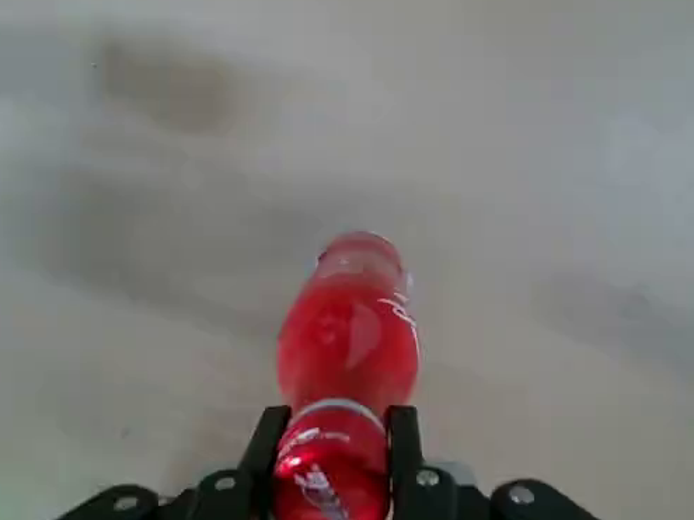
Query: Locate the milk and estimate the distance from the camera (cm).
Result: No milk in view, so I can't say.
